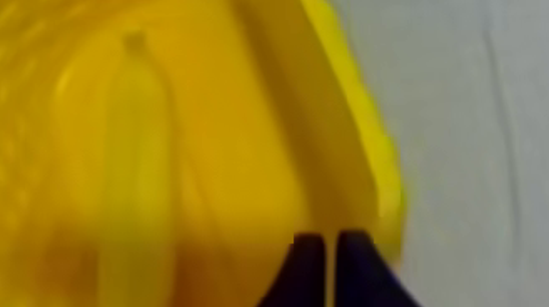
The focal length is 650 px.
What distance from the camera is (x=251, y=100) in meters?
0.329

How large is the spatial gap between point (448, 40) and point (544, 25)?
0.054 metres

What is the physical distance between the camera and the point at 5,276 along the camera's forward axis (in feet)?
0.888

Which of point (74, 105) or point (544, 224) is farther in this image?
point (74, 105)

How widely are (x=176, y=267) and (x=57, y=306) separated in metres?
0.061

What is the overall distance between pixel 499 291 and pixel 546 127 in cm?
8.5

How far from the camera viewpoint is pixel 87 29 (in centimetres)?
33.5

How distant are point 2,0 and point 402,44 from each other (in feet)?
0.669

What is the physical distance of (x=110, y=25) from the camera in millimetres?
341

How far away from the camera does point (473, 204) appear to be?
30.5cm

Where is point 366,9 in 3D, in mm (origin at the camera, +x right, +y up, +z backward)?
(49, 78, -343)

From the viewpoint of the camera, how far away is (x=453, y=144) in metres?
0.314

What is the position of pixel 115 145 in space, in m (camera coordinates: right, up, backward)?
(-0.081, 0.004, -0.325)

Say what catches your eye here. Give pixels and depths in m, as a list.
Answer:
- yellow basket (319, 50): 0.213 m
- banana (135, 226): 0.303 m

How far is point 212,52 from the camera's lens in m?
0.340

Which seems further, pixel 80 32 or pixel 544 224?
pixel 80 32

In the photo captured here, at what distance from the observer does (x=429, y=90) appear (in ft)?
1.061
